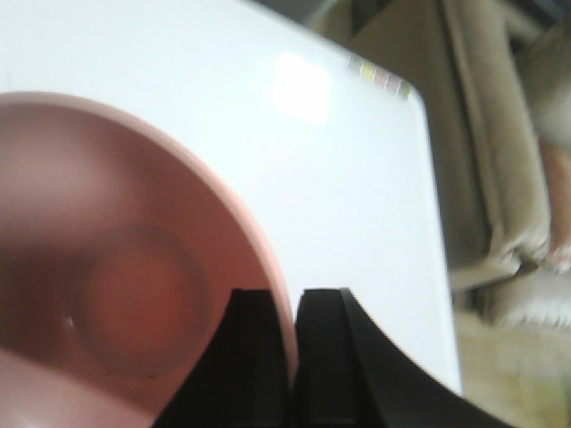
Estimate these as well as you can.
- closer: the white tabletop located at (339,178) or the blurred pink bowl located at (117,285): The blurred pink bowl
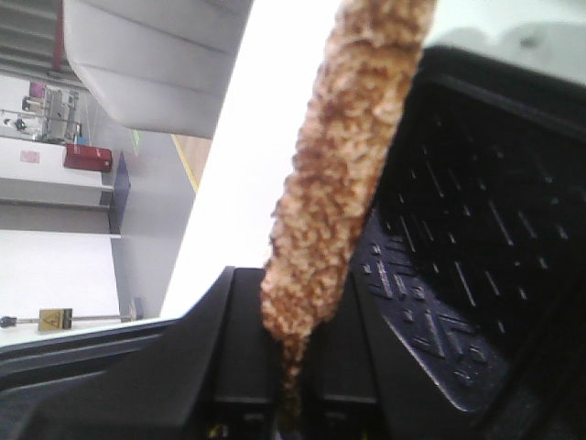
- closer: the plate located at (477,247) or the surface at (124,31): The plate located at (477,247)
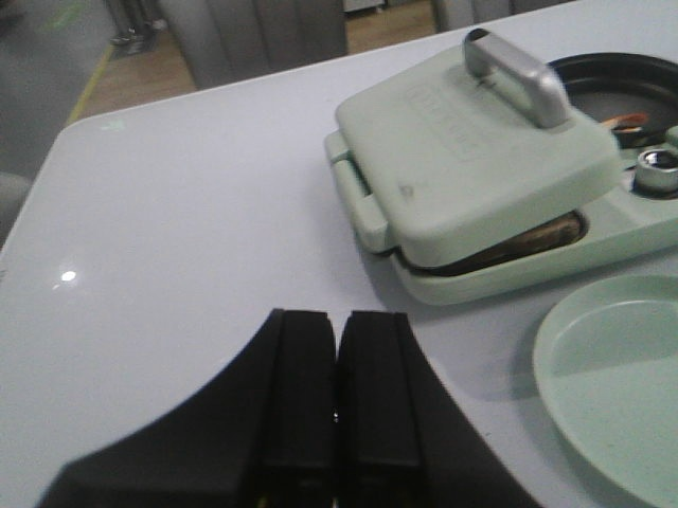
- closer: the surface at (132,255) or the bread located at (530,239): The bread located at (530,239)
